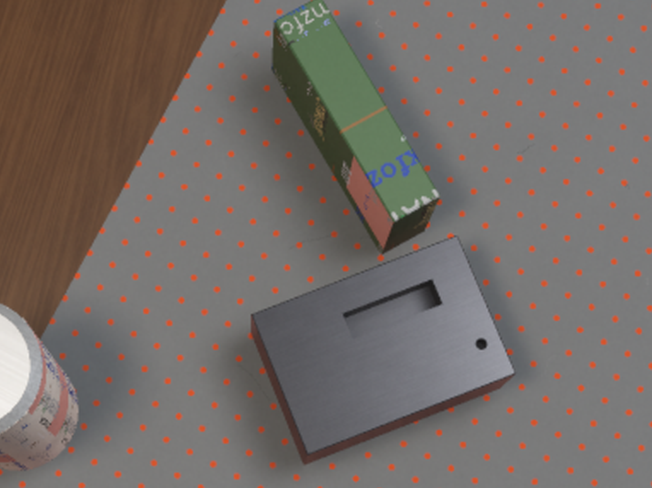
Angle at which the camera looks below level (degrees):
76
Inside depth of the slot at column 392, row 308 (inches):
0.6
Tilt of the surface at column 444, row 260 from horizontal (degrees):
0
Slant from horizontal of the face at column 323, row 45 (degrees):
0
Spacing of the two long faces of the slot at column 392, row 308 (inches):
0.5
